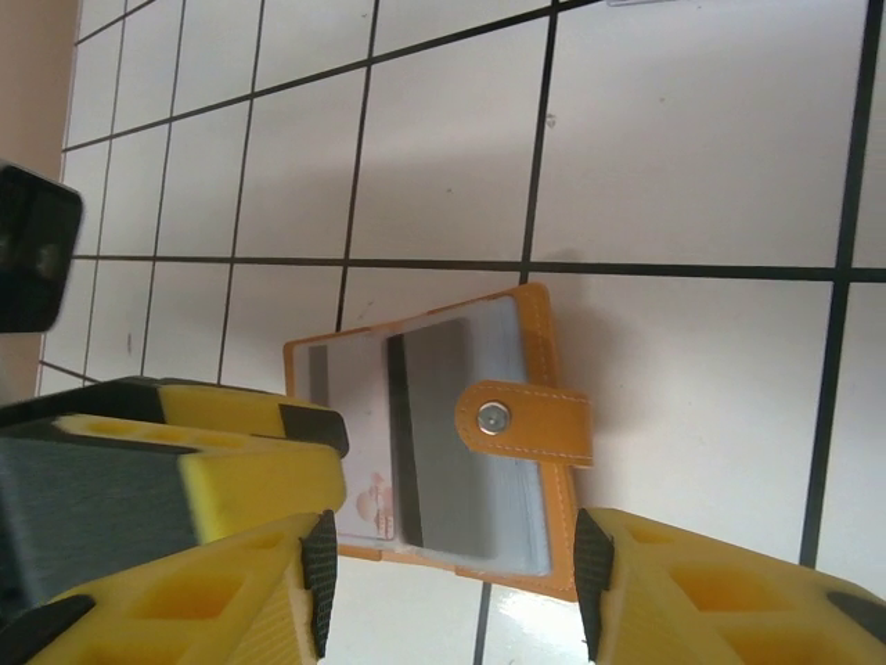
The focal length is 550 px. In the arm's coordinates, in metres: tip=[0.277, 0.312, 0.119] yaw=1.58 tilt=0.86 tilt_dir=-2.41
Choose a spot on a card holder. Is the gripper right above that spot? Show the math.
Card holder: pixel (546, 430)
Where the gripper would land: (651, 478)
Gap right in the picture ≈ -0.019 m
Gap up in the picture ≈ 0.016 m
Picture right, in the arm's axes = (cos(yaw), sin(yaw)) = (cos(1.58), sin(1.58)) = (-0.009, 1.000)
Picture up, in the arm's axes = (-sin(yaw), cos(yaw)) = (-1.000, -0.009)
Move = gap right · picture right + gap up · picture up = -0.019 · (-0.009, 1.000) + 0.016 · (-1.000, -0.009) = (-0.016, -0.019) m
Target = tip + move = (0.277, 0.312) + (-0.016, -0.019) = (0.261, 0.293) m
Distance to move = √((-0.016)² + (-0.019)²) = 0.025 m
Lined up (within 0.02 m)? 0.025 ≥ 0.02, so no
